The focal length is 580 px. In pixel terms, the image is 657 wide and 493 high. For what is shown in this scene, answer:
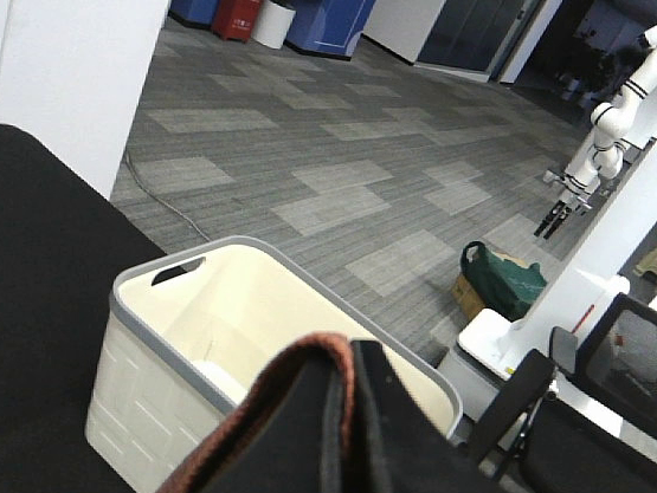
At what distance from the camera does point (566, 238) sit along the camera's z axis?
4.284 meters

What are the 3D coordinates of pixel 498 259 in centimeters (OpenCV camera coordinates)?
(78.8, 6.0, 269.0)

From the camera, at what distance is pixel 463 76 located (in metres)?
7.879

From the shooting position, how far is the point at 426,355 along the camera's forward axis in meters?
2.371

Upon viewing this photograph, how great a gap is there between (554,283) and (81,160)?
146.3 cm

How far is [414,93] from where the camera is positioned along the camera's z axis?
6.250 m

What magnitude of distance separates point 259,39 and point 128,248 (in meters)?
4.894

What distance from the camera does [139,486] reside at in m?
0.648

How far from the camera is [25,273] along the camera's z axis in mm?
854

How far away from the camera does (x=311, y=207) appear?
306.8 cm

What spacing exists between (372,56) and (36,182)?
21.223ft

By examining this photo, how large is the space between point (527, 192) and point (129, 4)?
13.829ft

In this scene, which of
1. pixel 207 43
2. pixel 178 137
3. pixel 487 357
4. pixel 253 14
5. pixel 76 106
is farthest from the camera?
pixel 253 14

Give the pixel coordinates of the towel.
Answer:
(279, 387)

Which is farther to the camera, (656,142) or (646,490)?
(656,142)

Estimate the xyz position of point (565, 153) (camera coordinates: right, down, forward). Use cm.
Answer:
(269.2, -106.4, 658.8)

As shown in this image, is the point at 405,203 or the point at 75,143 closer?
the point at 75,143

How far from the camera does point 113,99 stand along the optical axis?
1399mm
